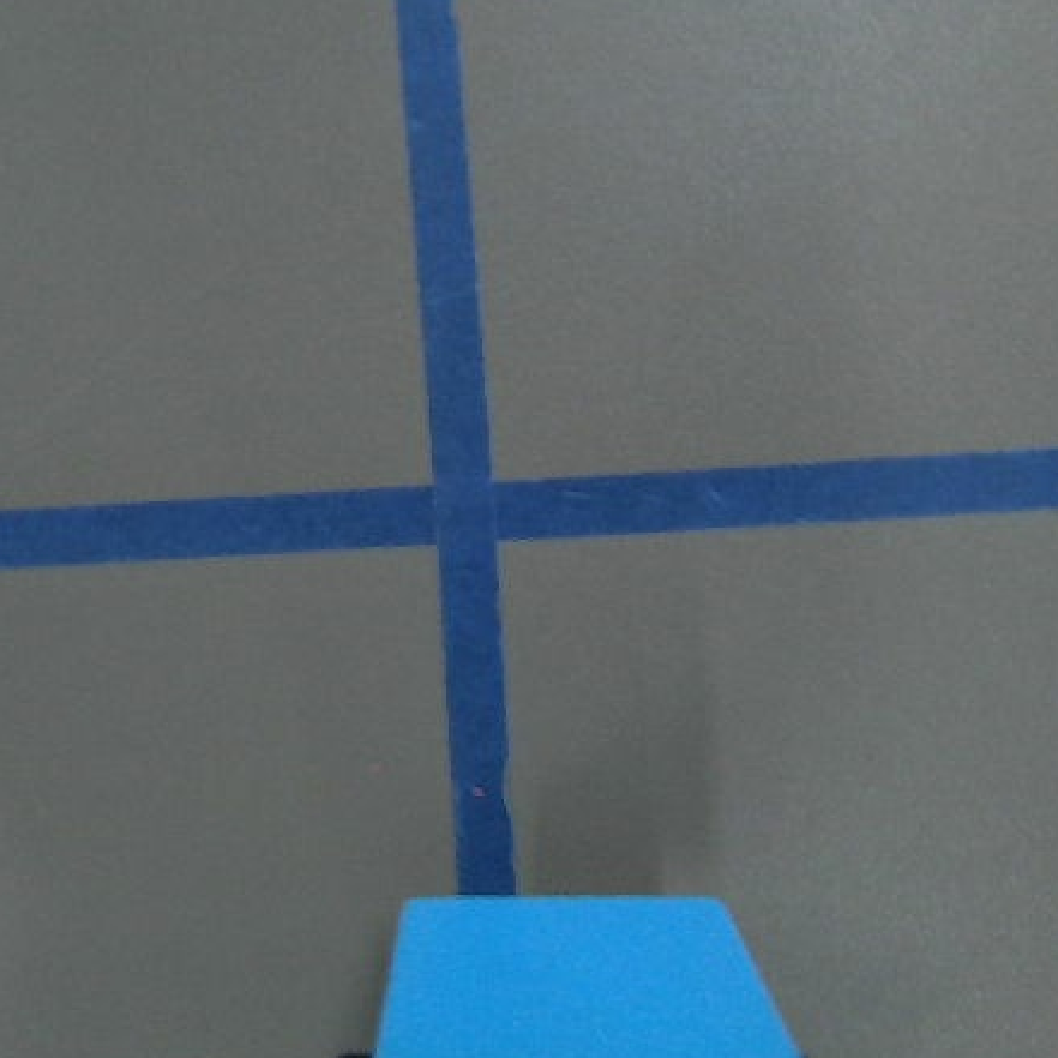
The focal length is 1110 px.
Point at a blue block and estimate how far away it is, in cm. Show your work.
Position in the image: (514, 992)
Endpoints: (389, 992), (766, 992)
Span in the image = 766 − 389 = 377 px
True span ≈ 4.7 cm
Distance = focal length × true span / span in the image = 1110 × 4.7 / 377 = 13.8 cm
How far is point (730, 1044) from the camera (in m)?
0.127
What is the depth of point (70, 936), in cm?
19.2
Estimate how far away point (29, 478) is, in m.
0.191
